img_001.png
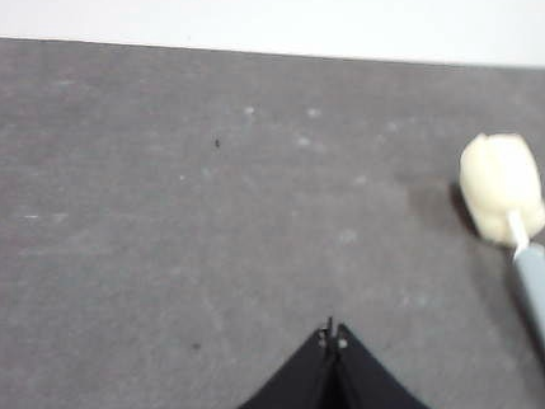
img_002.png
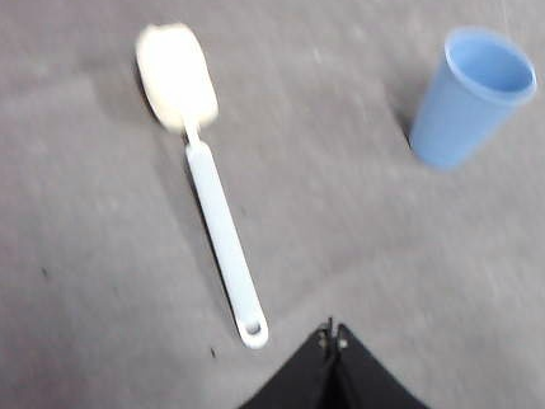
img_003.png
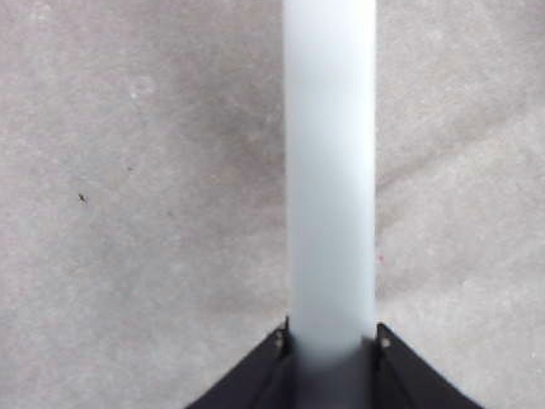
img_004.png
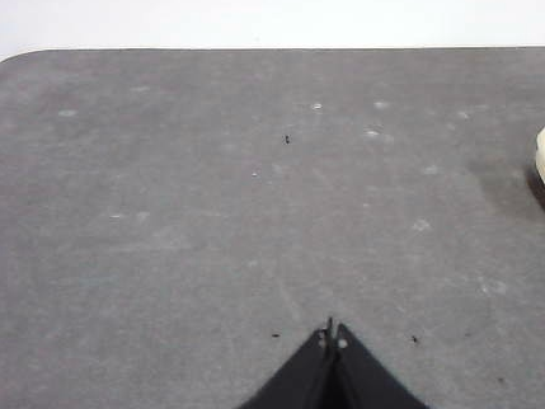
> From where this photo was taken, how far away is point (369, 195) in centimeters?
Approximately 41.5 cm
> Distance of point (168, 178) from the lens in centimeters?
Approximately 45.1 cm
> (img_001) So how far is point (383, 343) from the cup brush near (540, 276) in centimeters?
Approximately 10.4 cm
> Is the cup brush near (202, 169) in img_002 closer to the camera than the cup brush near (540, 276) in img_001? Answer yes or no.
No
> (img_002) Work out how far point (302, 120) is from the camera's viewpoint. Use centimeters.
Approximately 53.3 cm
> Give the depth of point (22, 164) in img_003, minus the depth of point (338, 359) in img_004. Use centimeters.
21.4 cm
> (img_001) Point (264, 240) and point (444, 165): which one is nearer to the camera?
Point (264, 240)
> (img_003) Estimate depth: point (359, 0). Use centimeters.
Approximately 10.7 cm
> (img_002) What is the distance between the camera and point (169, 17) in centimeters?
Approximately 57.6 cm
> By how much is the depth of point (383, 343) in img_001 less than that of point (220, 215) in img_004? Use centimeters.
10.0 cm
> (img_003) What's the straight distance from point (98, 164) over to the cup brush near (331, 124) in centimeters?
Approximately 23.2 cm
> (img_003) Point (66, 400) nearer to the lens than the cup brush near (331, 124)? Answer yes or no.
No
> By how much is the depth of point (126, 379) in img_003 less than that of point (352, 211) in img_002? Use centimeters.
19.2 cm
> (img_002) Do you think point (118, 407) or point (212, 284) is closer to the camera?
Point (118, 407)
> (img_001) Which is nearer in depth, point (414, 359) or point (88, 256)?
Point (414, 359)
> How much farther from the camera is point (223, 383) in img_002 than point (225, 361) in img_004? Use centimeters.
9.3 cm
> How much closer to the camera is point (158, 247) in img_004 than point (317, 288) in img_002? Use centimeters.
5.8 cm
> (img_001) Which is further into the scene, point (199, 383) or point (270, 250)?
Point (270, 250)
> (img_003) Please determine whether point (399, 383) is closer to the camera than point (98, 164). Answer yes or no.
Yes
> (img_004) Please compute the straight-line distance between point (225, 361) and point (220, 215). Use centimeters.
Approximately 13.8 cm
